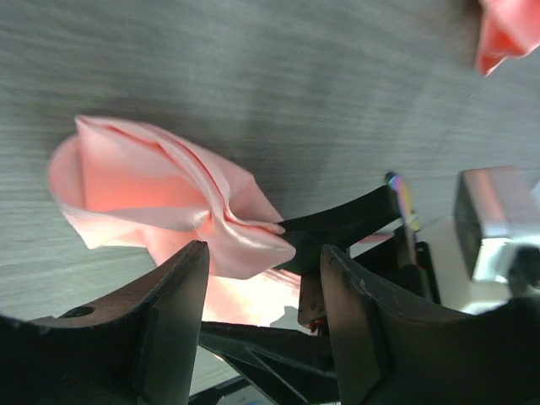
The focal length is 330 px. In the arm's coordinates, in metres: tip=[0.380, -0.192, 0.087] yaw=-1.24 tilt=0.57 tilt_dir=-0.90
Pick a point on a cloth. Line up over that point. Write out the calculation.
Cloth: pixel (510, 21)
Spot straight below the gripper: (217, 187)
Error right in the image ≈ 0.200 m
Error up in the image ≈ 0.066 m
Image right, in the arm's axes = (cos(yaw), sin(yaw)) = (cos(-1.24), sin(-1.24)) = (0.325, -0.946)
Image up, in the arm's axes = (-sin(yaw), cos(yaw)) = (0.946, 0.325)
Move = error right × image right + error up × image up = 0.200 × (0.325, -0.946) + 0.066 × (0.946, 0.325) = (0.127, -0.168) m
Goal = tip + move = (0.380, -0.192) + (0.127, -0.168) = (0.507, -0.360) m
Distance to move = √(0.127² + (-0.168)²) = 0.211 m
Lined up before the move (within 0.02 m)? 0.211 ≥ 0.02, so no
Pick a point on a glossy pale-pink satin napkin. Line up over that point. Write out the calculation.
Glossy pale-pink satin napkin: pixel (132, 185)
Spot straight below the gripper: (217, 187)
Error right in the image ≈ -0.040 m
Error up in the image ≈ 0.005 m
Image right, in the arm's axes = (cos(yaw), sin(yaw)) = (cos(-1.24), sin(-1.24)) = (0.325, -0.946)
Image up, in the arm's axes = (-sin(yaw), cos(yaw)) = (0.946, 0.325)
Move = error right × image right + error up × image up = -0.040 × (0.325, -0.946) + 0.005 × (0.946, 0.325) = (-0.008, 0.039) m
Goal = tip + move = (0.380, -0.192) + (-0.008, 0.039) = (0.372, -0.153) m
Distance to move = √((-0.008)² + 0.039²) = 0.040 m
Lined up before the move (within 0.02 m)? 0.040 ≥ 0.02, so no
